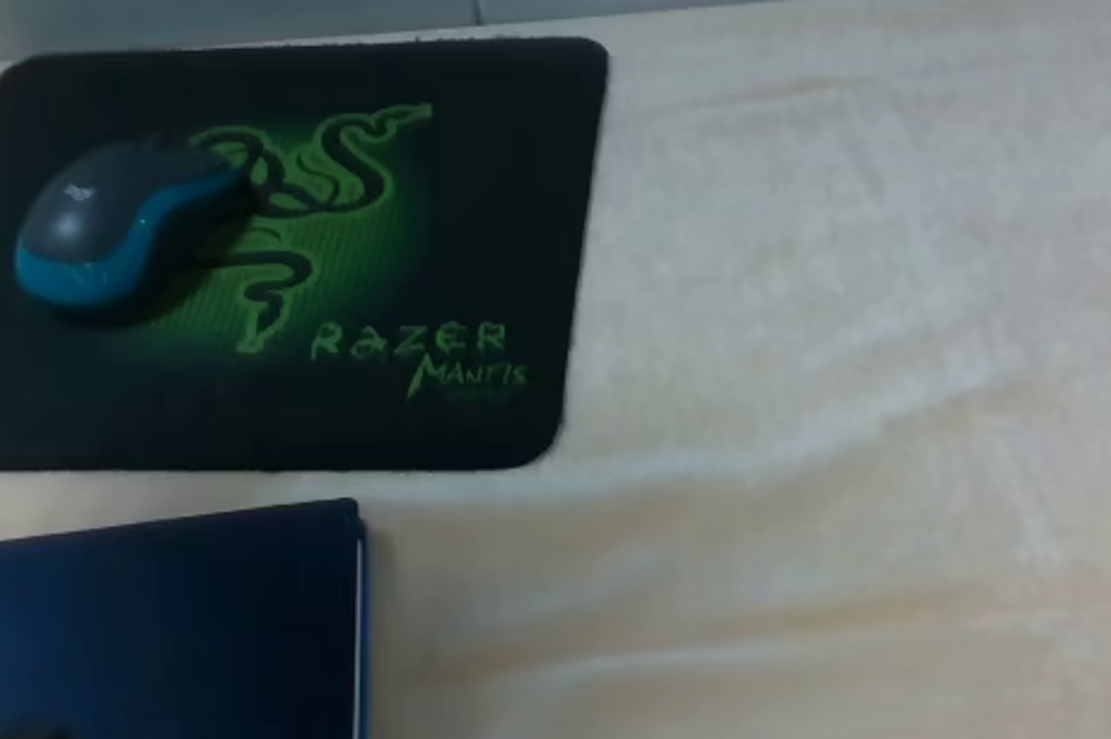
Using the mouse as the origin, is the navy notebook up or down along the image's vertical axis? Down.
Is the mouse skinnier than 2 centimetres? Nope.
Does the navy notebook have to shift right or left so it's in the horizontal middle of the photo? Right.
